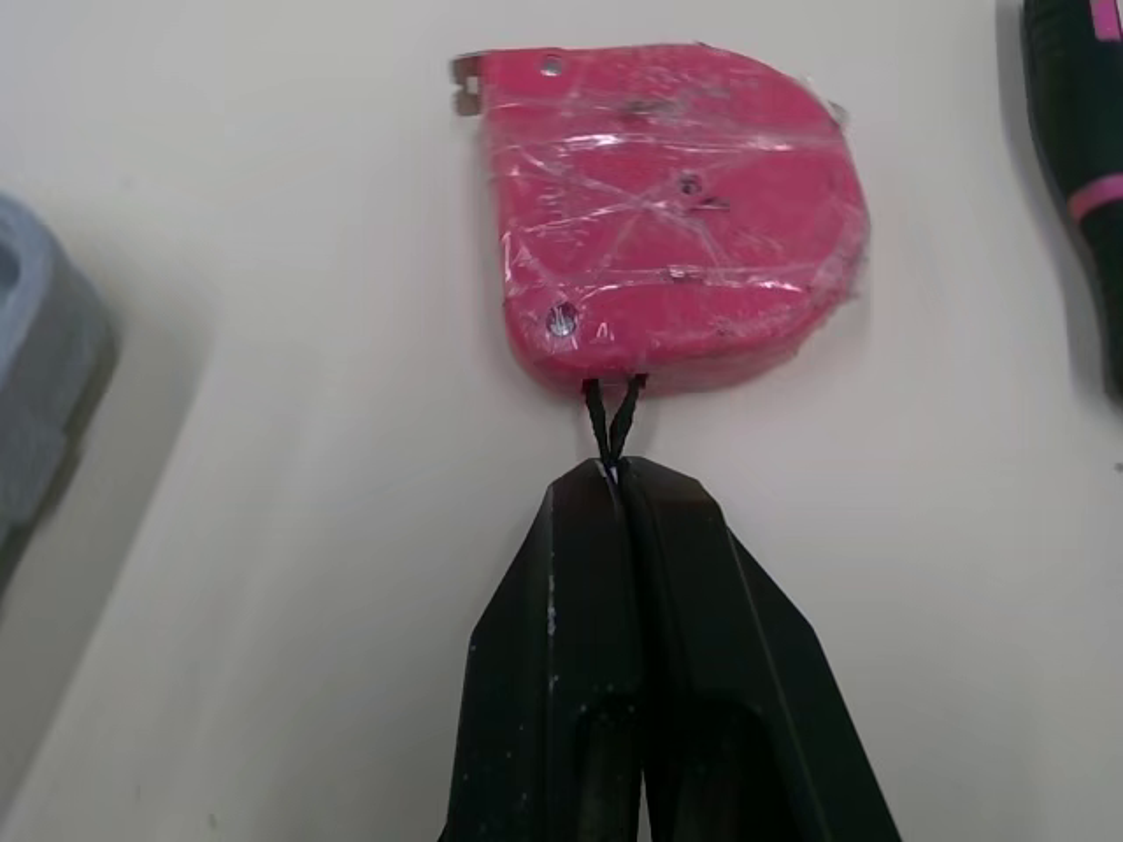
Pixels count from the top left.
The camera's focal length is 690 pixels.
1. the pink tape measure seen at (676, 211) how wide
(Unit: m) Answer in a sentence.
The span of the pink tape measure seen at (676, 211) from edge to edge is 0.057 m.
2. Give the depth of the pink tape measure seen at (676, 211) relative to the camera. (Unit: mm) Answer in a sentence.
Measured from the camera, the pink tape measure seen at (676, 211) is 103 mm away.
